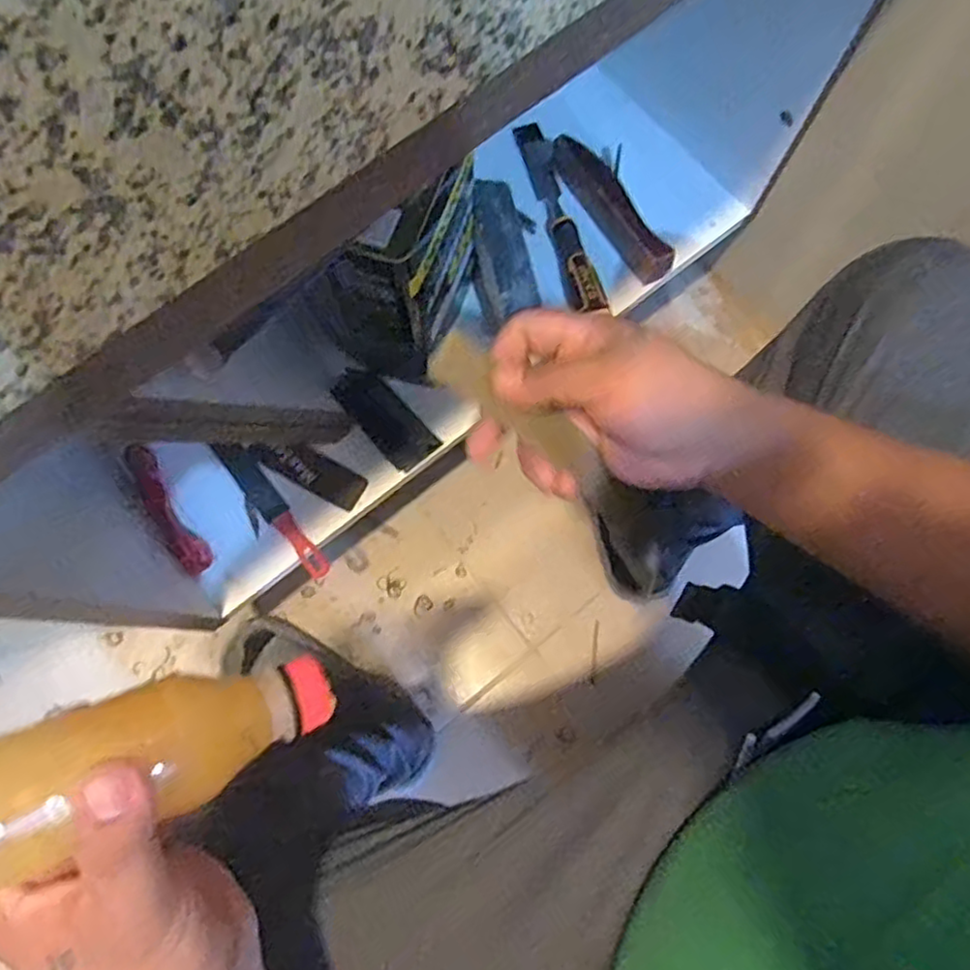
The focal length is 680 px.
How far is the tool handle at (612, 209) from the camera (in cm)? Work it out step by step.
Endpoints: (558, 135), (664, 276)
Physical span ~ 19.9 cm
Span in the image = sqrt((664 - 558)**2 + (276 - 135)**2) = 176 px
Depth = focal length * physical span / span in the image = 680 * 19.9 / 176 = 76.9 cm
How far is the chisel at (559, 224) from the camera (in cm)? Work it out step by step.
Endpoints: (520, 126), (591, 312)
Physical span ~ 23.4 cm
Span in the image = sqrt((591 - 520)**2 + (312 - 126)**2) = 199 px
Depth = focal length * physical span / span in the image = 680 * 23.4 / 199 = 80.0 cm
